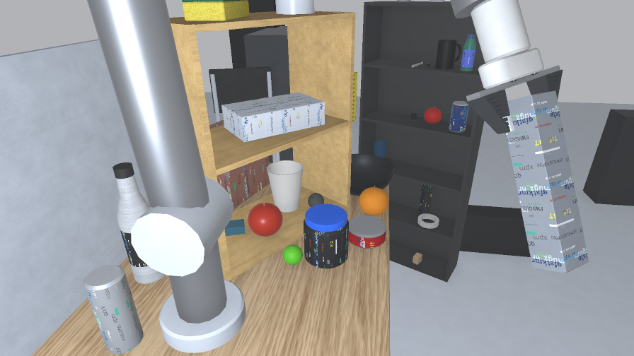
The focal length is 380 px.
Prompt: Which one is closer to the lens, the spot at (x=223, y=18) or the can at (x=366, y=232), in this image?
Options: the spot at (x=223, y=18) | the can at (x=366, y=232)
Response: the spot at (x=223, y=18)

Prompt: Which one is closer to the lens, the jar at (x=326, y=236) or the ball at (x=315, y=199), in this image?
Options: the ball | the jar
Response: the jar

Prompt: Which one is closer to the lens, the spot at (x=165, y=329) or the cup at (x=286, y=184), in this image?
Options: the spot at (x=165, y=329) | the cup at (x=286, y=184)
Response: the spot at (x=165, y=329)

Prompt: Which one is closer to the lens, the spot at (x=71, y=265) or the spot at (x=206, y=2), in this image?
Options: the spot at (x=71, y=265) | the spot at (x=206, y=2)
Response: the spot at (x=206, y=2)

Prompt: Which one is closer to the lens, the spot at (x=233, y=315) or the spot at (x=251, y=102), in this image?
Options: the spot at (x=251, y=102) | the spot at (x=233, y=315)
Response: the spot at (x=233, y=315)

